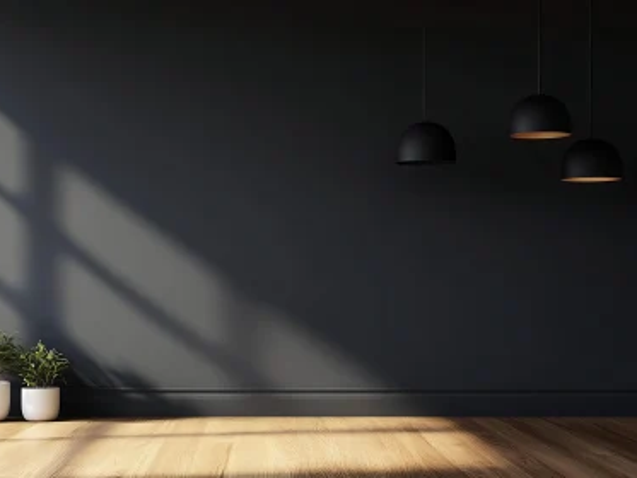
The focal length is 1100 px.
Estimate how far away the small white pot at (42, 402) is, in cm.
643.4
